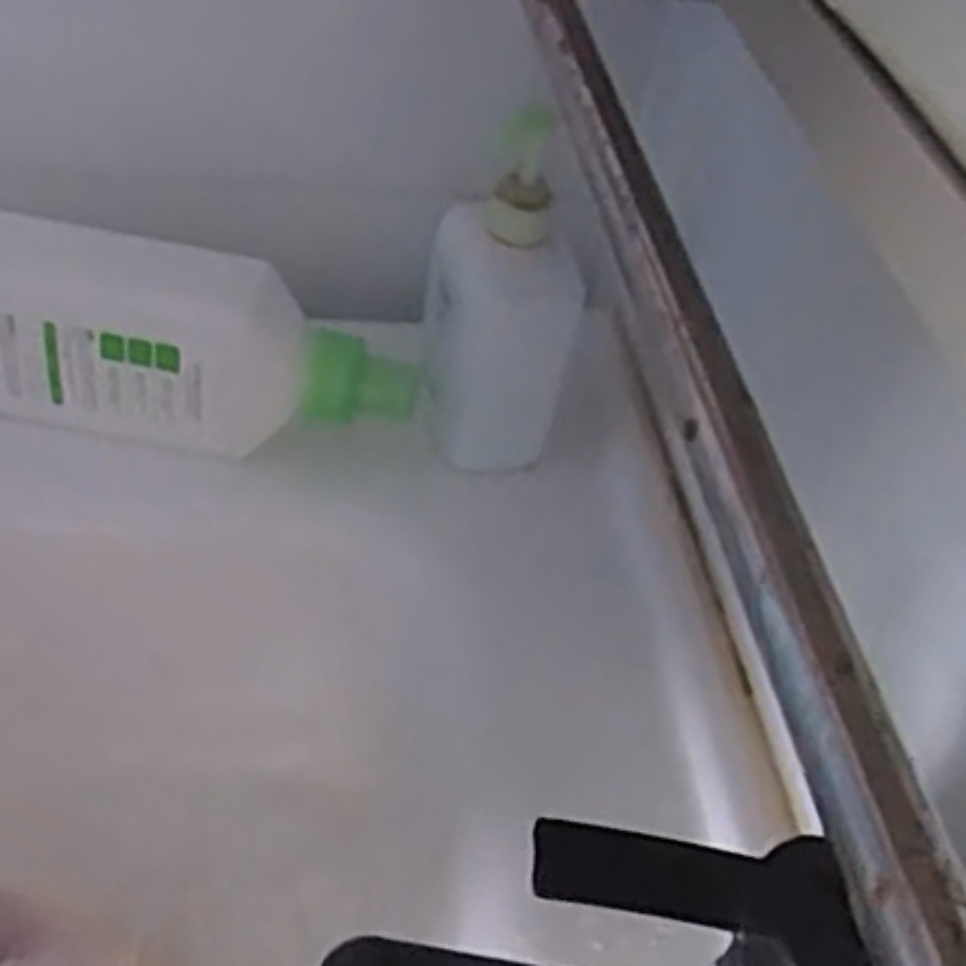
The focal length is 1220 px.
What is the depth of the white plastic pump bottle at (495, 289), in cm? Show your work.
Endpoints: (520, 112), (520, 469)
Physical size: about 17.3 cm
Size in the image = 469 - 112 = 357 px
Depth = focal length * physical size / size in the image = 1220 * 17.3 / 357 = 59.1 cm
